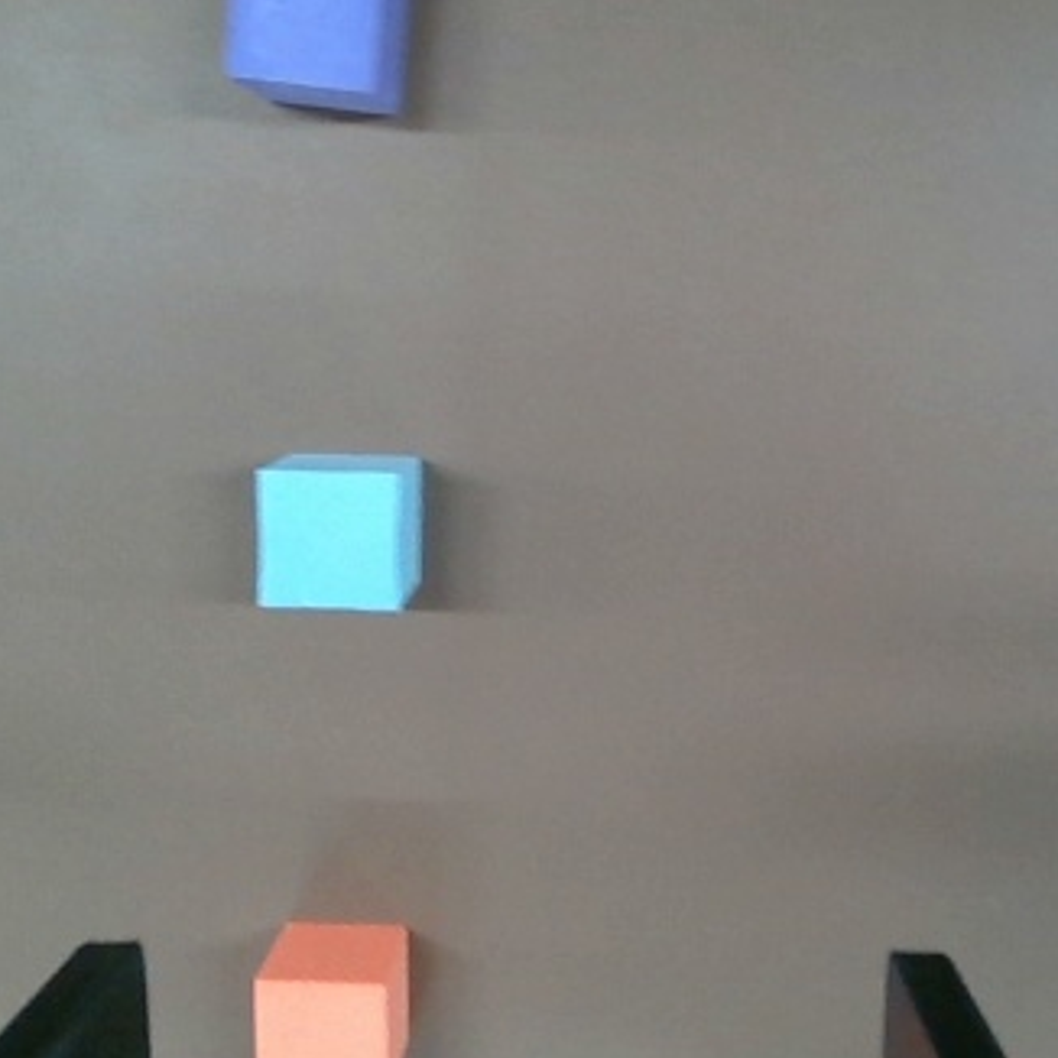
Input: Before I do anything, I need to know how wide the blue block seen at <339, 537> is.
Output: About 7.4 centimeters, judging by the image.
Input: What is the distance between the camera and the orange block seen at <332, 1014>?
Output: Its depth is about 57.4 centimeters.
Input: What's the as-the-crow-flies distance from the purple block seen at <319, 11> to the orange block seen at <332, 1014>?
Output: Best guess: 43.7 centimeters.
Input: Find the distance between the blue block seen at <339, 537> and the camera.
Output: The camera is 53.1 centimeters from the blue block seen at <339, 537>.
